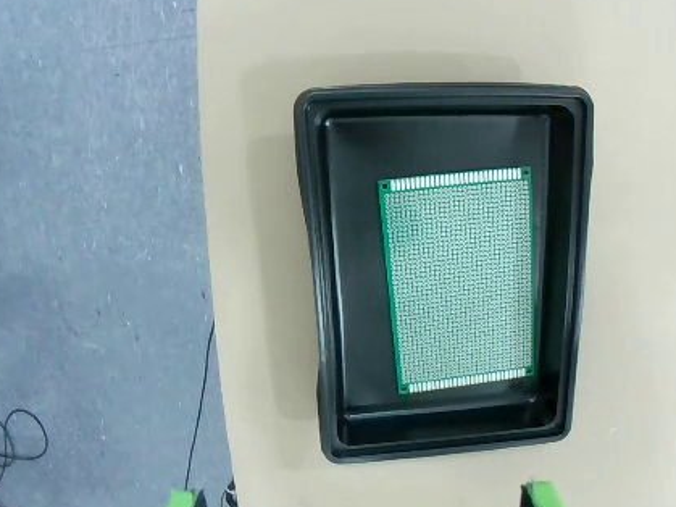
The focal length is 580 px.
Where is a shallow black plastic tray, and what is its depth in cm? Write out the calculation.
Location: (362, 134)
Edge pixels: (314, 275), (583, 264)
Size in the image = sqrt((583 - 314)^2 + (275 - 264)^2) = 269 px
Actual size: about 13.2 cm
Depth = focal length * actual size / size in the image = 580 * 13.2 / 269 = 28.5 cm
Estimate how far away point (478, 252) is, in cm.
29.9
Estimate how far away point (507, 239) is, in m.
0.298
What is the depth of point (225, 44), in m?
0.256
